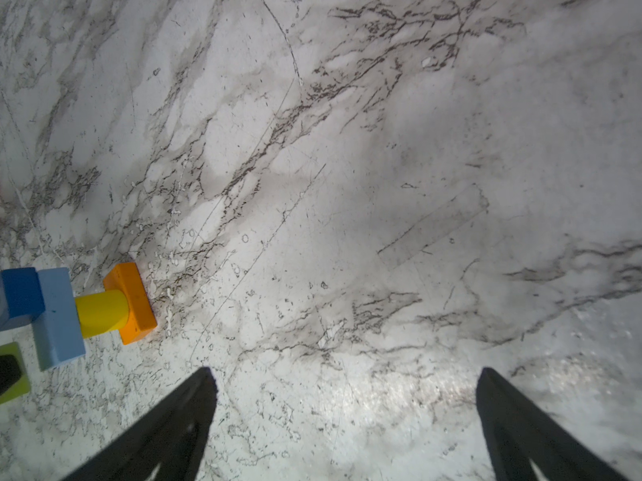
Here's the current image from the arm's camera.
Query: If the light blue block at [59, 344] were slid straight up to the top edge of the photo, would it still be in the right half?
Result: no
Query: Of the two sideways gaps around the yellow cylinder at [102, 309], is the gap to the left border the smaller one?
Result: yes
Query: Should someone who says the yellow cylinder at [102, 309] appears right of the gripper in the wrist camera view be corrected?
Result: yes
